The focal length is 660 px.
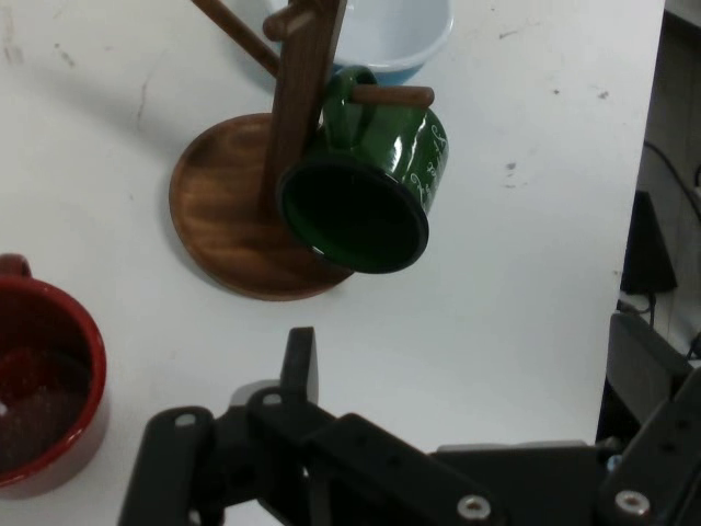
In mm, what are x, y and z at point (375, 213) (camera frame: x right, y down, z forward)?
(15, -30, 404)

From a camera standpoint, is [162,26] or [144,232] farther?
[162,26]

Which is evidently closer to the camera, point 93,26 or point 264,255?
point 264,255

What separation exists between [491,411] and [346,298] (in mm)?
122

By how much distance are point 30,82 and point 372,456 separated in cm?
45.0

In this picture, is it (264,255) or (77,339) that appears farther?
(264,255)

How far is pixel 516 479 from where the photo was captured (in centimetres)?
10.7

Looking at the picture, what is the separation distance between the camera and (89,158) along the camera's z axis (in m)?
0.451

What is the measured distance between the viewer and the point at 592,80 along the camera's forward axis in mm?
608

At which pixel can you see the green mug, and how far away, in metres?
(367,197), 0.409 metres

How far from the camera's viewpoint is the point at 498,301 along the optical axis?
0.482 meters

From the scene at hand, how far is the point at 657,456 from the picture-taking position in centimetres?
10.5

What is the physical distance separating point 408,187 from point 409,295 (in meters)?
0.136

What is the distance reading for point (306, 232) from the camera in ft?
1.316

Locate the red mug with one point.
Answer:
(38, 388)

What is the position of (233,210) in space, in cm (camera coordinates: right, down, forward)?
(-7.9, -3.5, 44.9)

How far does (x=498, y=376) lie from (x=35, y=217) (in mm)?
321

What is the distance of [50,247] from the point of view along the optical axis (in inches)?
16.44

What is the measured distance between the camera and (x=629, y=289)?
1.171 metres
